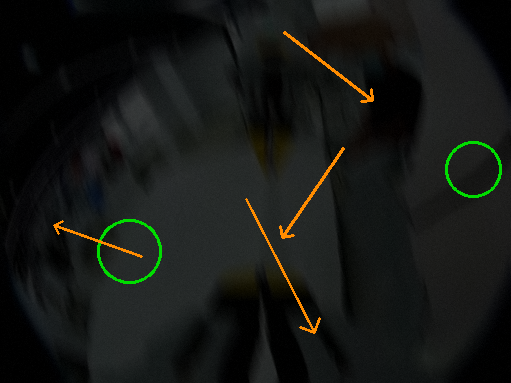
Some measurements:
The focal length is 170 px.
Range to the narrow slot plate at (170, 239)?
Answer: 58.9 cm
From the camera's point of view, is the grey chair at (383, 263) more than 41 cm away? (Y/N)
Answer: N
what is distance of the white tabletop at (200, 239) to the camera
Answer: 53.9 cm
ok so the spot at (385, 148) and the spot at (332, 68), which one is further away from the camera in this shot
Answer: The spot at (332, 68)
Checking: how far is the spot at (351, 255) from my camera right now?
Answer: 32.7 cm
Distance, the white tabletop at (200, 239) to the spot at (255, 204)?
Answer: 23.1 cm
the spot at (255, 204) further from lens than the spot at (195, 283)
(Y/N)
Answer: Y
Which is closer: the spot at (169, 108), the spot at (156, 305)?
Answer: The spot at (156, 305)
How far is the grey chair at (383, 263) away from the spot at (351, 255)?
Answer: 9.7 cm
